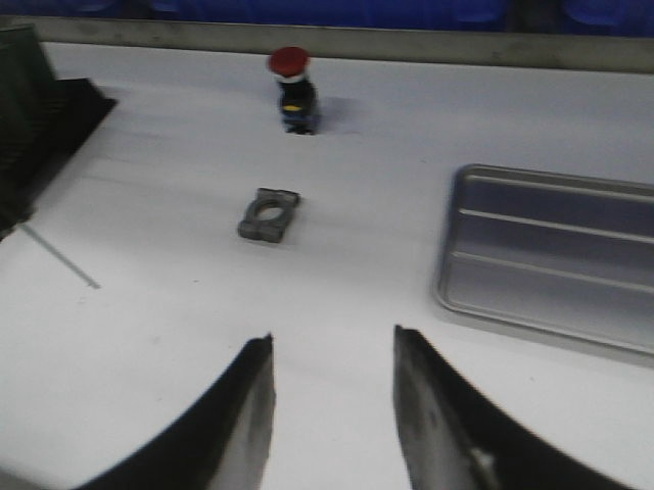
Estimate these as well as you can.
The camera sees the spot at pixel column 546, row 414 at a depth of 31.3 cm.
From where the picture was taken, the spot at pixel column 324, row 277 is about 39.7 cm away.
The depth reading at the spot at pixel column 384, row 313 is 37.0 cm.
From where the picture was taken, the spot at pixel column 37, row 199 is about 49.7 cm away.
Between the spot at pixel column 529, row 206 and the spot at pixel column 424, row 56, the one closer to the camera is the spot at pixel column 529, row 206.
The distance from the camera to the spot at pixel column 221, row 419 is 7.9 cm.
